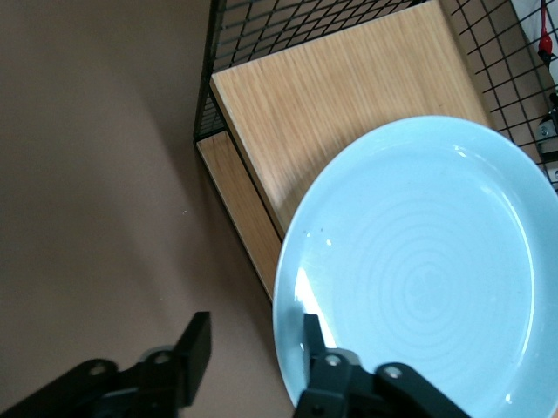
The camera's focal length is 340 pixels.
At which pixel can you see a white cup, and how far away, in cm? This photo doesn't show any white cup.
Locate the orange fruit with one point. I can't answer that: there isn't an orange fruit in the photo.
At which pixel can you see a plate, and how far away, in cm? (418, 279), 18.0 cm
